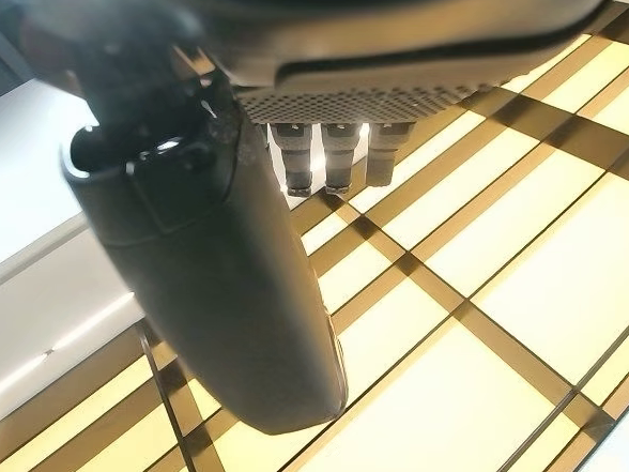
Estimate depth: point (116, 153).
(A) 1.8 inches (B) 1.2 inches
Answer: (A) 1.8 inches
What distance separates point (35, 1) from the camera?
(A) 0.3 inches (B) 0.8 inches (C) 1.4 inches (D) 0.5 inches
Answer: (C) 1.4 inches
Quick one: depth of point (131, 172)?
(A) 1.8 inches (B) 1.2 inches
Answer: (A) 1.8 inches
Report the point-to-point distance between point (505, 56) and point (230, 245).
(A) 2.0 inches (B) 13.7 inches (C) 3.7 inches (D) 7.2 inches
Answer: (A) 2.0 inches
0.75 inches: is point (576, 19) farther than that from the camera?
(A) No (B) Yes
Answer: (B) Yes
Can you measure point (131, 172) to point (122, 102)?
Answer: 0.4 inches
